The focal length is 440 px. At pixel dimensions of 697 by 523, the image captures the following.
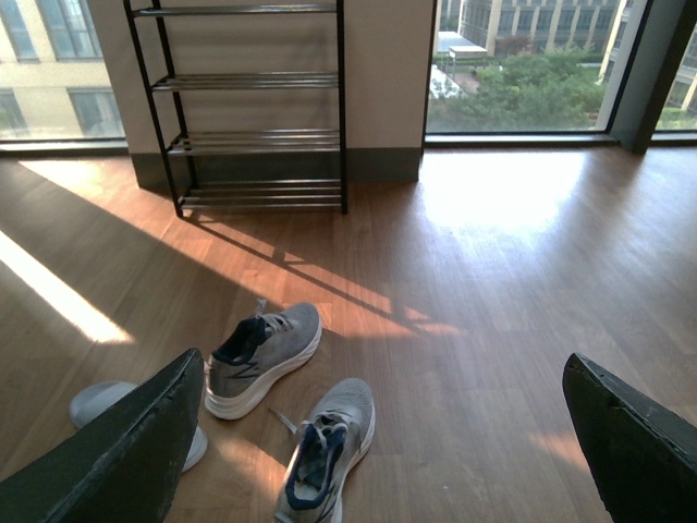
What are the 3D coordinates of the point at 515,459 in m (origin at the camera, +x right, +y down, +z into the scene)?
(0.246, 0.285, 0.636)

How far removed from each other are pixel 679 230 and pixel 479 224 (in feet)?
1.748

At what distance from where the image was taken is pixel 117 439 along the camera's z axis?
0.069 metres

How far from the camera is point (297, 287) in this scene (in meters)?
0.970

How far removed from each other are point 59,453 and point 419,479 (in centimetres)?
63.0

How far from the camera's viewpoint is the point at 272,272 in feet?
3.354

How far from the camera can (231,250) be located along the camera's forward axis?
1.114m

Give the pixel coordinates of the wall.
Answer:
(381,76)

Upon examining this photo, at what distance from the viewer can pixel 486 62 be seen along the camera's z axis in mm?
1684

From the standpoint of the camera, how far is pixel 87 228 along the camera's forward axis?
1.228 metres

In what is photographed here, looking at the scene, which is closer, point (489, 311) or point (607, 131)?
point (489, 311)

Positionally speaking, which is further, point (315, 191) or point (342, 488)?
point (315, 191)

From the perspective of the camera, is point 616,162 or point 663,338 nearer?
point 663,338

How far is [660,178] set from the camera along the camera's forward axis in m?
1.467

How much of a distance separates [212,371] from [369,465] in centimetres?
28.2

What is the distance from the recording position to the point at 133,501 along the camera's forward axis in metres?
0.073

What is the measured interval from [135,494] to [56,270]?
117.9 cm

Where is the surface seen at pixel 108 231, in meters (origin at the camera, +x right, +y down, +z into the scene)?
(-0.677, -0.099, 1.212)
